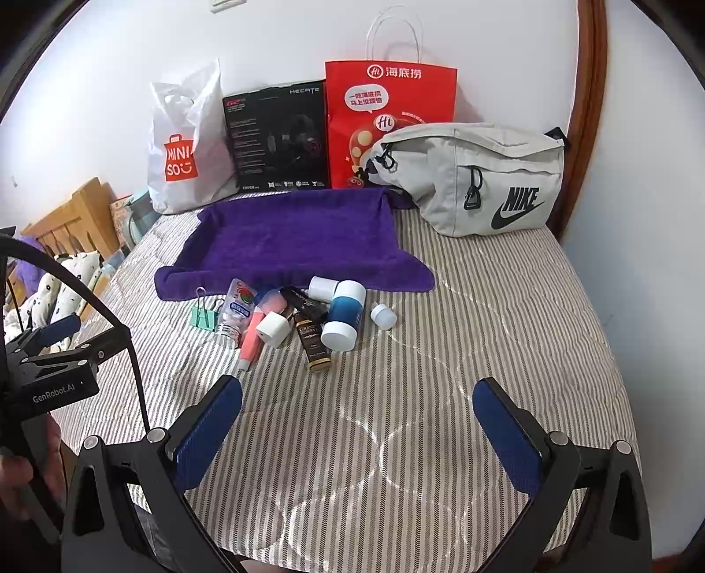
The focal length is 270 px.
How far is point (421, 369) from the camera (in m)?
0.273
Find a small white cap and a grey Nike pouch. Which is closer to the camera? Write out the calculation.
Small white cap: at (382, 315), depth ≈ 29.7 cm
Grey Nike pouch: at (480, 176), depth ≈ 32.9 cm
Comparison: 29.7 < 32.9
Closer: small white cap
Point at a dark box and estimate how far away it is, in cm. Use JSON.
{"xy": [313, 346], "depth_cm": 28.2}
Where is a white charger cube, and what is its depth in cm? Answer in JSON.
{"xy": [272, 329], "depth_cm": 28.0}
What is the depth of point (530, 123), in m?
0.439
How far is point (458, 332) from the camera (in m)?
0.302
